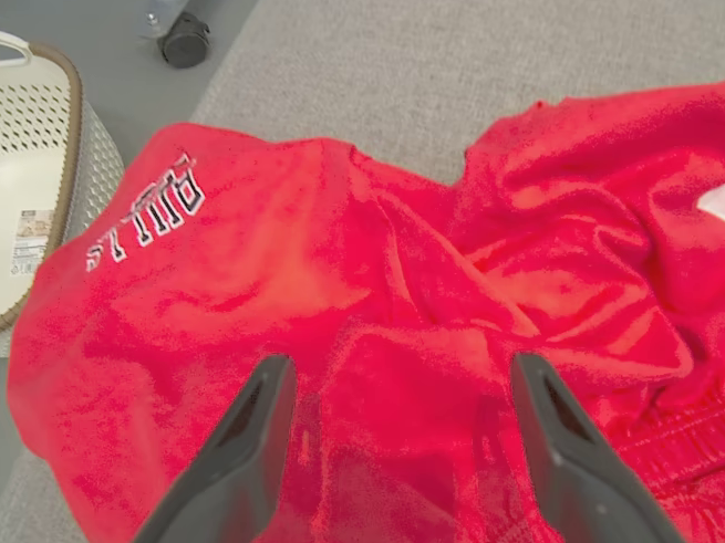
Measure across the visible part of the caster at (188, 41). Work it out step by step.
True size ≈ 6.9 cm
Opposite edges: (168, 64), (205, 24)
Size in pixels = sqrt((205 - 168)^2 + (64 - 24)^2) = 54 px
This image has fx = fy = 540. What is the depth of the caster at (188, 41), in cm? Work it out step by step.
Distance from the camera = focal length * true size / size in pixels = 540 * 6.9 / 54 = 69.0 cm
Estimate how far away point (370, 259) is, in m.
0.176
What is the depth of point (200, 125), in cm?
23.3
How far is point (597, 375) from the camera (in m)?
0.149
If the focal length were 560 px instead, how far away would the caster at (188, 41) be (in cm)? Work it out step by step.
Distance from the camera = focal length * true size / size in pixels = 560 * 6.9 / 54 = 71.6 cm
